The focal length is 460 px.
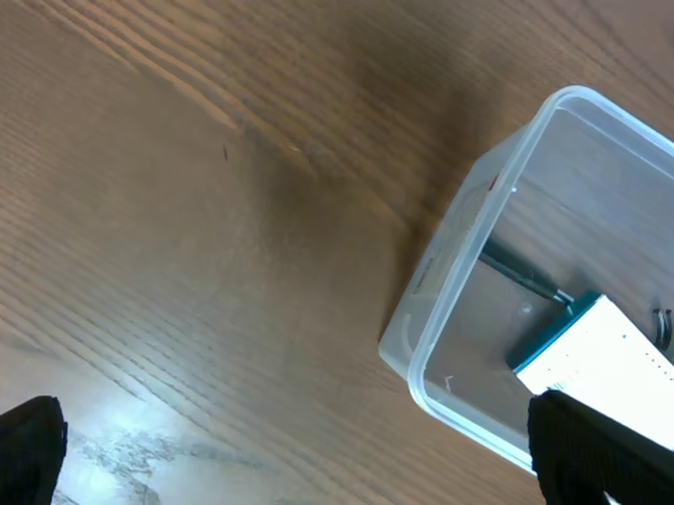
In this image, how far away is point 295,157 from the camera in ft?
1.020

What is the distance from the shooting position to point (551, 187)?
1.140ft

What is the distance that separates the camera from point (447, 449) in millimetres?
317

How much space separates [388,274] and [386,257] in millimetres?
12

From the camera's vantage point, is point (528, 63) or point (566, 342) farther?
point (528, 63)

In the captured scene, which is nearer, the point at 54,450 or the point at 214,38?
the point at 54,450

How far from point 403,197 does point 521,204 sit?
0.297ft

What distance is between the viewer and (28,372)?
0.880 ft

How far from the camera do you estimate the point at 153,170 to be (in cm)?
29.1

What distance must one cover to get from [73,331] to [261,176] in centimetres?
15.5

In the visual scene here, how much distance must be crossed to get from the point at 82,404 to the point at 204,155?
0.578 feet

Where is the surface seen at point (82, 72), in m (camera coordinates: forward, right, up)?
(0.287, -0.166, 0.118)

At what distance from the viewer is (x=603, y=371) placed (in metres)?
0.302

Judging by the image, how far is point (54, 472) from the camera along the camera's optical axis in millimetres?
88

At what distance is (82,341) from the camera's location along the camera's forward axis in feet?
0.904

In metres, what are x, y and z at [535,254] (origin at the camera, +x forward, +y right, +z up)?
(0.341, 0.145, -0.002)

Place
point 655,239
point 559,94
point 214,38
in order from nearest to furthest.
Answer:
point 559,94
point 214,38
point 655,239

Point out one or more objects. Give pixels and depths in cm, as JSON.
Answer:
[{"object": "box", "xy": [625, 379], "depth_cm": 30.3}]
